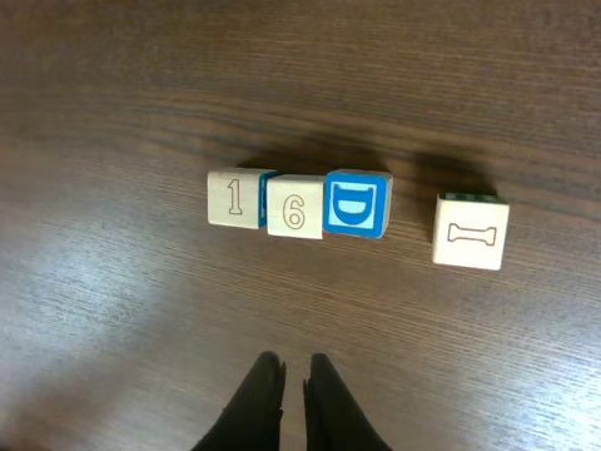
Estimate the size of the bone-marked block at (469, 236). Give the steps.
Real size ≈ 3.3 cm
Endpoints: (466, 265), (474, 194)
Size in the image = √((474 − 466)² + (265 − 194)²) = 71 px
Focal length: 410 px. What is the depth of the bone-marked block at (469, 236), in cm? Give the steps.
Distance = focal length × real size / size in the image = 410 × 3.3 / 71 = 19.1 cm
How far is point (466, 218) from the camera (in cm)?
18.3
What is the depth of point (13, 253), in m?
0.328
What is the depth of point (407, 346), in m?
0.236
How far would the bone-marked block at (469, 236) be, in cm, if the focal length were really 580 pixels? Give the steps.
Distance = focal length × real size / size in the image = 580 × 3.3 / 71 = 27.0 cm
